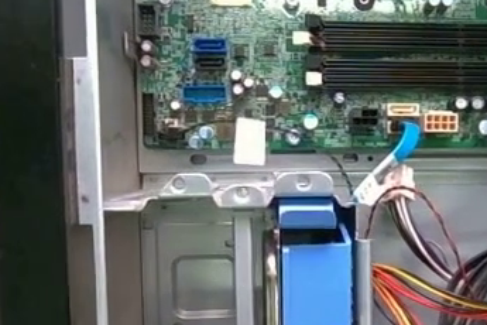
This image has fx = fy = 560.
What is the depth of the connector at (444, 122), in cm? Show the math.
Actual size ≈ 2.0 cm
Edges: (422, 122), (458, 122)
Apparent size = 458 - 422 = 36 px
Depth = focal length · actual size / apparent size = 560 · 2.0 / 36 = 31.1 cm
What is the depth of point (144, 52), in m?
0.287
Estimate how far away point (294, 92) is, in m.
0.302
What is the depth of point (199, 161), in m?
0.305
